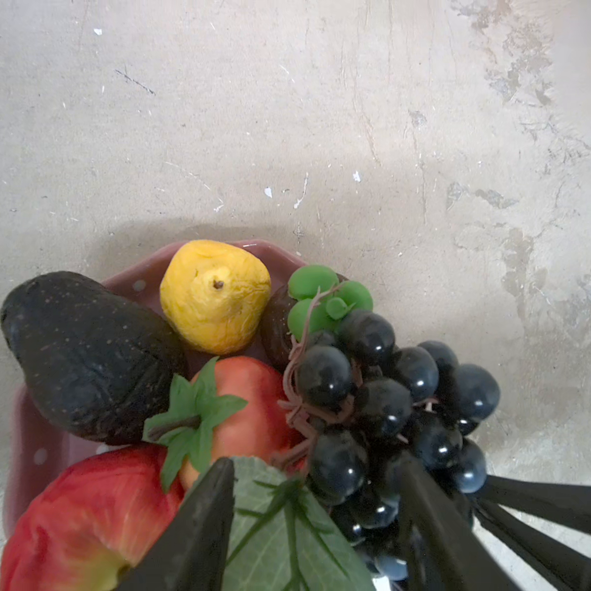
If this photo were flipped left to right, which half would the dark avocado appear in, right or left?
Answer: Right
To set a cup at the far right of the pair in the image, next to which object should it go, the dark avocado or the yellow lemon?
Answer: The yellow lemon
If you reflected this image in a mirror held along its bottom edge, would the reflection show the red apple to the right or left of the yellow lemon?
Answer: Left
A curtain is lowered over the photo from its top edge. Which of the dark avocado or the red apple gets covered first?
Answer: The dark avocado
In a list sorted by increasing x-coordinate, would an object exactly at the image centre come after or before the pink dotted fruit bowl at (36, 453)?
Answer: After
Which side of the photo is the red apple on, left or right?
Answer: Left
